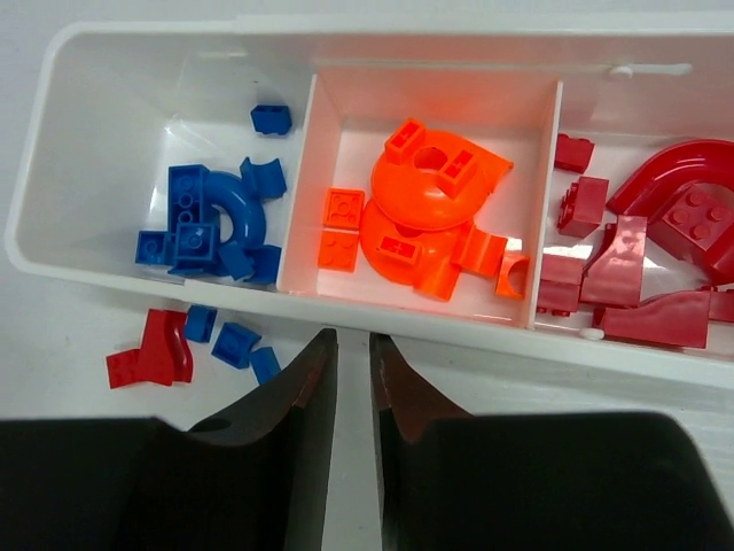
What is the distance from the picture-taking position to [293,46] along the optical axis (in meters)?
0.152

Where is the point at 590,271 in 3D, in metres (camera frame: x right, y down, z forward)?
(0.078, -0.003, 0.160)

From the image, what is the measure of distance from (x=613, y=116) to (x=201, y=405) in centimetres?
20.3

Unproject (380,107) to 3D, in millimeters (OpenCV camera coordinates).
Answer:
(4, -67, 178)

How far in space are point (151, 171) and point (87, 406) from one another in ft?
0.397

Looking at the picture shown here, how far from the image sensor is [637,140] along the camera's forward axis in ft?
0.528

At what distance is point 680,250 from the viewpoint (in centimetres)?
15.5

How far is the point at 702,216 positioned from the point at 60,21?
1.087ft

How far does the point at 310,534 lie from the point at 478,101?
142 millimetres

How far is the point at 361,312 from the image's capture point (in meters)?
0.132

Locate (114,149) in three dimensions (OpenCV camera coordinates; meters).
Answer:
(-0.115, -0.058, 0.202)

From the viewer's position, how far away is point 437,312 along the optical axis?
0.184m

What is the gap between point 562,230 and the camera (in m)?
0.170

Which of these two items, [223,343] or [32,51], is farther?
[32,51]

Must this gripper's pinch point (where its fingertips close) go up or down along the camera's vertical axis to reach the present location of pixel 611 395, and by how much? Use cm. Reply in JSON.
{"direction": "down", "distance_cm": 2.5}

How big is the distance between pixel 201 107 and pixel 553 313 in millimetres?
182

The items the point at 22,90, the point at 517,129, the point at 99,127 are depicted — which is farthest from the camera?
the point at 22,90

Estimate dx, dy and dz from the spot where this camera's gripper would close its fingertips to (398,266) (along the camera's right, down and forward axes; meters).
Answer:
(0.017, -0.024, 0.027)

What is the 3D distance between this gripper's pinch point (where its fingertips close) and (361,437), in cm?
6.3

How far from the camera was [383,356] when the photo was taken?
0.112m

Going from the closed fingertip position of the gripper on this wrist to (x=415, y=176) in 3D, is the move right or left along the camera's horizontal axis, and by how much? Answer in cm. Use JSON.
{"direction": "right", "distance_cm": 2.3}

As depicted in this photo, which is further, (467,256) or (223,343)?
(223,343)

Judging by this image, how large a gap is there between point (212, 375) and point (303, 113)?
0.126 meters

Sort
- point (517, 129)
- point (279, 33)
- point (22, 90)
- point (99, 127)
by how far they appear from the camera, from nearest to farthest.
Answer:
point (279, 33) → point (517, 129) → point (99, 127) → point (22, 90)

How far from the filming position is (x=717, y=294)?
15.3cm

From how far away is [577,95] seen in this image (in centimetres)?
14.3
